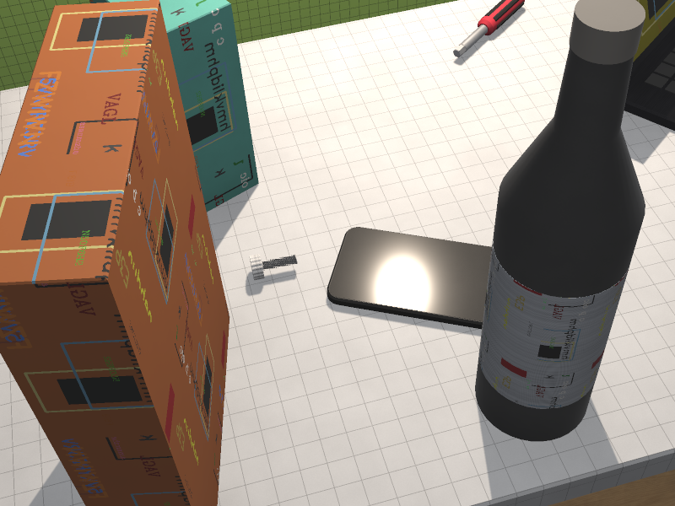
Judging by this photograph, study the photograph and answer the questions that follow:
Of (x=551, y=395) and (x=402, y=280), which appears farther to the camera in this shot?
(x=402, y=280)

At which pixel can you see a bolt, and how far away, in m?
(267, 264), 0.689 m

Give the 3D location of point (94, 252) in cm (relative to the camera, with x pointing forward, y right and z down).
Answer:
(35.2, -9.4, 0.0)

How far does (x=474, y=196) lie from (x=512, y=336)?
0.790ft

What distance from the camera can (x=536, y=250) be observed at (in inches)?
18.18

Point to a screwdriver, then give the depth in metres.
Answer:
(490, 23), 0.877 metres

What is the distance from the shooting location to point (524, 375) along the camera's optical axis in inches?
21.30

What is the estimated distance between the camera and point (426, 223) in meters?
0.726

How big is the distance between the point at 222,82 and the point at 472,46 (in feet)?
1.018

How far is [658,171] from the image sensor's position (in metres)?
0.753

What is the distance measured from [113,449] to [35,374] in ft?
0.225

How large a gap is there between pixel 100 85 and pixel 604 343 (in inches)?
12.58

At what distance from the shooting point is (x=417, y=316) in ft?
2.164

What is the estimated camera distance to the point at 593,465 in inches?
22.75

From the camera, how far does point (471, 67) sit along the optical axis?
859 mm

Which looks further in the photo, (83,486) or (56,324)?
(83,486)

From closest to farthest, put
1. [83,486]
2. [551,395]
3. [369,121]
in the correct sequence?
[83,486] < [551,395] < [369,121]

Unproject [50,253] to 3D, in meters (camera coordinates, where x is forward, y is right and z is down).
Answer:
(0.353, -0.112, 0.000)

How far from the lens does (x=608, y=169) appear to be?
1.429 ft
